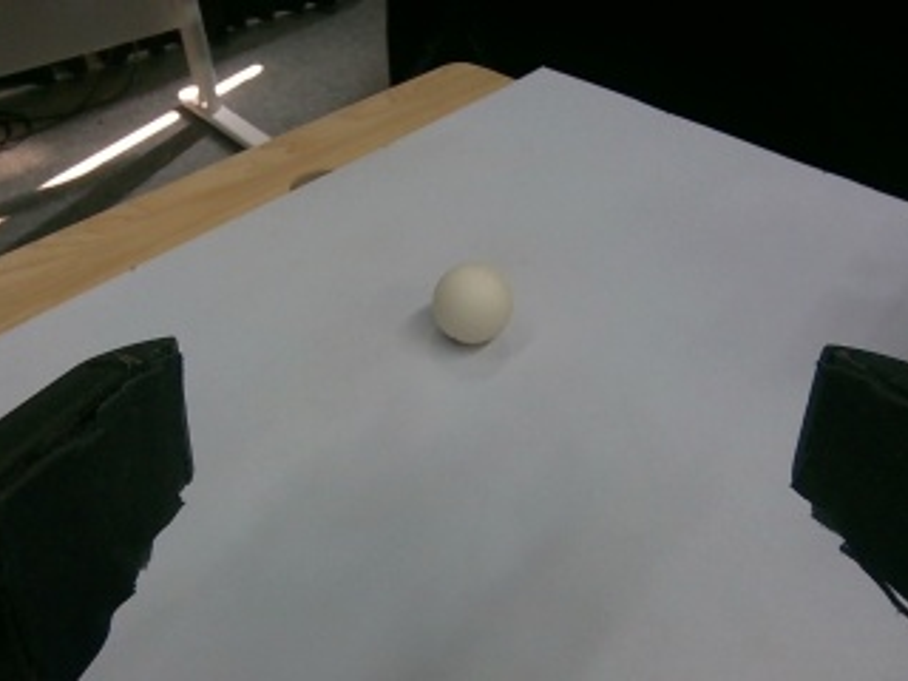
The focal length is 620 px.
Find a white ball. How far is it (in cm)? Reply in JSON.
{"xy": [472, 296], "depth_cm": 29.6}
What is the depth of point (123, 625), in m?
0.219
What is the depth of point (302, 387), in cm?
29.6
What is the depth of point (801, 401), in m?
0.299
